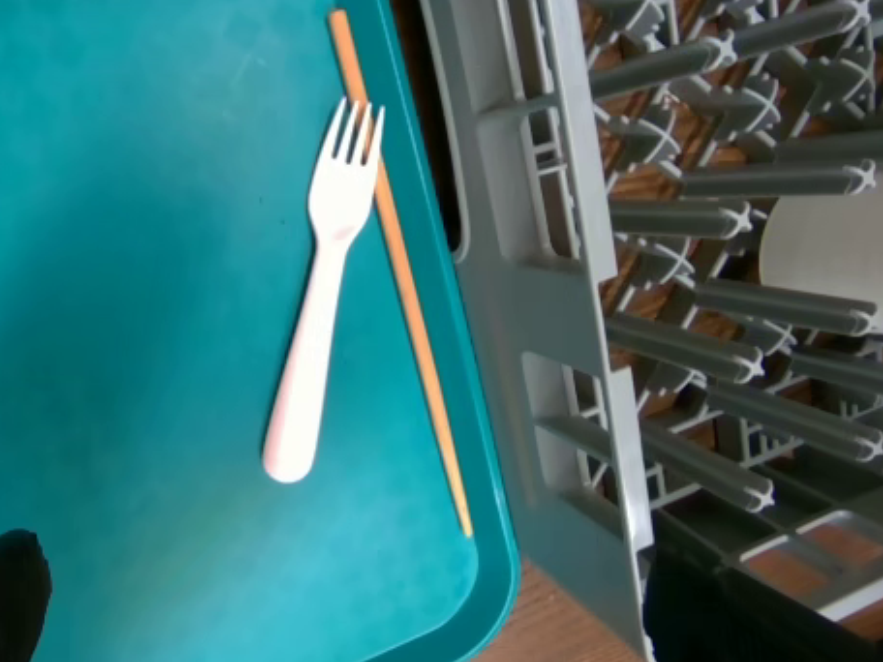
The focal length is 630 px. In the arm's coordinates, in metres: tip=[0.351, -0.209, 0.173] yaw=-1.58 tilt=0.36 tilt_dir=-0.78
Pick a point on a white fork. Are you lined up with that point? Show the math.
White fork: pixel (343, 177)
Where the gripper would land: (237, 340)
Error right in the image ≈ 0.042 m
Error up in the image ≈ 0.066 m
Image right, in the arm's axes = (cos(yaw), sin(yaw)) = (cos(-1.58), sin(-1.58)) = (-0.009, -1.000)
Image up, in the arm's axes = (-sin(yaw), cos(yaw)) = (1.000, -0.009)
Move = error right × image right + error up × image up = 0.042 × (-0.009, -1.000) + 0.066 × (1.000, -0.009) = (0.066, -0.043) m
Target = tip + move = (0.351, -0.209) + (0.066, -0.043) = (0.417, -0.252) m
Length of the move = √(0.066² + (-0.043)²) = 0.079 m
Lined up (within 0.02 m)? 0.079 ≥ 0.02, so no
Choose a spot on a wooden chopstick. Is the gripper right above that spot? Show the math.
Wooden chopstick: pixel (339, 28)
Where the gripper would land: (237, 340)
Error right in the image ≈ 0.041 m
Error up in the image ≈ 0.122 m
Image right, in the arm's axes = (cos(yaw), sin(yaw)) = (cos(-1.58), sin(-1.58)) = (-0.009, -1.000)
Image up, in the arm's axes = (-sin(yaw), cos(yaw)) = (1.000, -0.009)
Move = error right × image right + error up × image up = 0.041 × (-0.009, -1.000) + 0.122 × (1.000, -0.009) = (0.122, -0.042) m
Target = tip + move = (0.351, -0.209) + (0.122, -0.042) = (0.473, -0.251) m
Length of the move = √(0.122² + (-0.042)²) = 0.129 m
Lined up (within 0.02 m)? 0.129 ≥ 0.02, so no
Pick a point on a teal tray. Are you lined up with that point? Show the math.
Teal tray: pixel (22, 157)
Where the gripper would land: (237, 340)
Error right in the image ≈ -0.078 m
Error up in the image ≈ 0.070 m
Image right, in the arm's axes = (cos(yaw), sin(yaw)) = (cos(-1.58), sin(-1.58)) = (-0.009, -1.000)
Image up, in the arm's axes = (-sin(yaw), cos(yaw)) = (1.000, -0.009)
Move = error right × image right + error up × image up = -0.078 × (-0.009, -1.000) + 0.070 × (1.000, -0.009) = (0.071, 0.077) m
Target = tip + move = (0.351, -0.209) + (0.071, 0.077) = (0.422, -0.132) m
Length of the move = √(0.071² + 0.077²) = 0.105 m
Lined up (within 0.02 m)? 0.105 ≥ 0.02, so no
